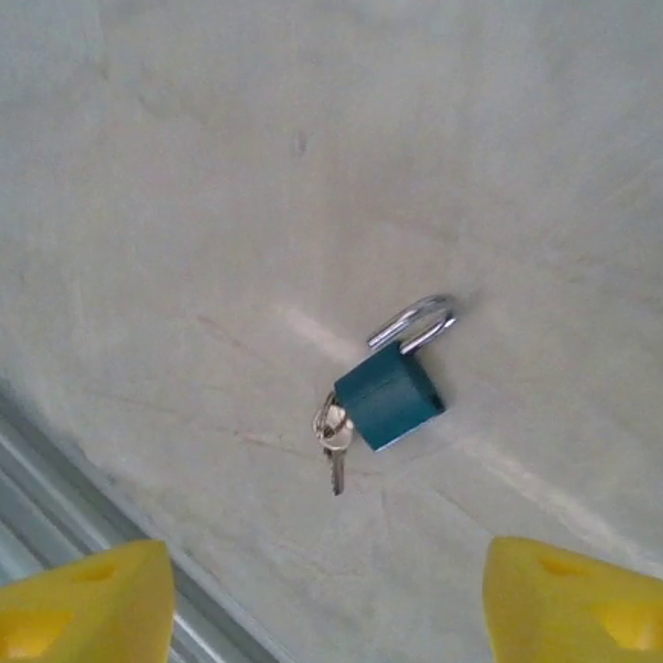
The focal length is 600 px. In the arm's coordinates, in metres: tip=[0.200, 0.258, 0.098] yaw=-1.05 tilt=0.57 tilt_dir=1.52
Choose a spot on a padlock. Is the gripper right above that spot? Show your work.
Padlock: pixel (387, 396)
Going straight down, the gripper lands at: (473, 425)
Error right in the image: about -0.022 m
Error up in the image: about 0.009 m
Image right, in the arm's axes = (cos(yaw), sin(yaw)) = (cos(-1.05), sin(-1.05)) = (0.498, -0.867)
Image up, in the arm's axes = (-sin(yaw), cos(yaw)) = (0.867, 0.498)
Move = error right * image right + error up * image up = -0.022 * (0.498, -0.867) + 0.009 * (0.867, 0.498) = (-0.003, 0.024) m
Goal = tip + move = (0.200, 0.258) + (-0.003, 0.024) = (0.197, 0.282) m
Distance to move = sqrt((-0.003)^2 + 0.024^2) = 0.024 m
Lined up (within 0.02 m)? 0.024 >= 0.02, so no
